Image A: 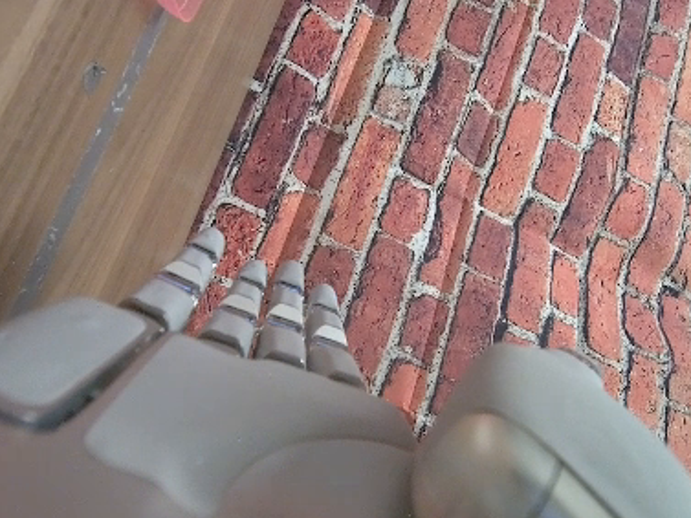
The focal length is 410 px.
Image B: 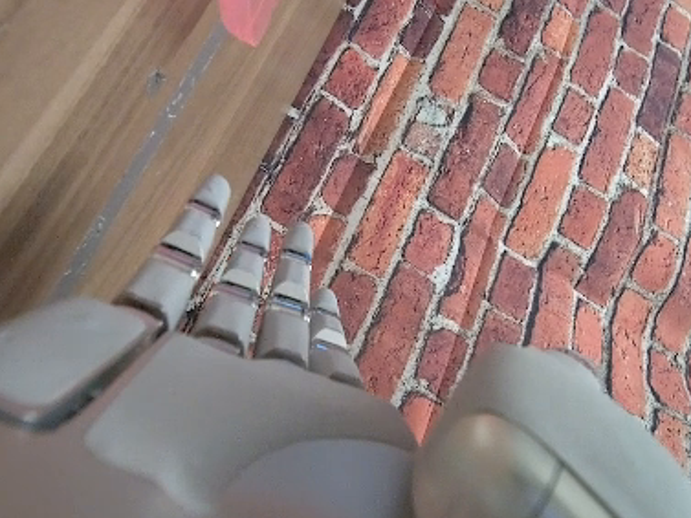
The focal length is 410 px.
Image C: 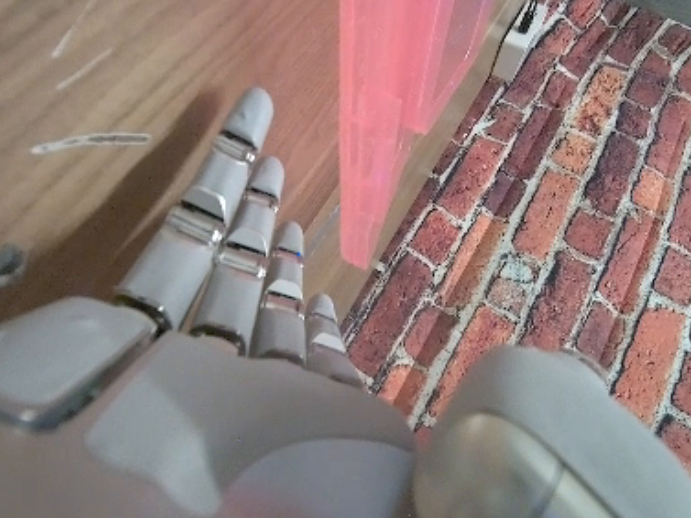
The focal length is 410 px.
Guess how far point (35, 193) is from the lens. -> approx. 113 millimeters
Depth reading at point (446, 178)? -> approx. 721 millimeters
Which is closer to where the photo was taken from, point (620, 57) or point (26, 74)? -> point (26, 74)
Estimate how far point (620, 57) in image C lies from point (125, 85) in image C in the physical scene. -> approx. 1034 millimeters
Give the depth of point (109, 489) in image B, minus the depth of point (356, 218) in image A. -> -503 millimeters
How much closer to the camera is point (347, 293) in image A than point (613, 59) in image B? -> 184 millimeters
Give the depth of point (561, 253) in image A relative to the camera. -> approx. 631 millimeters
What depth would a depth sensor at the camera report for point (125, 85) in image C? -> approx. 123 millimeters
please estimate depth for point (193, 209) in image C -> approx. 108 millimeters
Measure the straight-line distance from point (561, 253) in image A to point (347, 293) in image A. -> approx. 346 millimeters
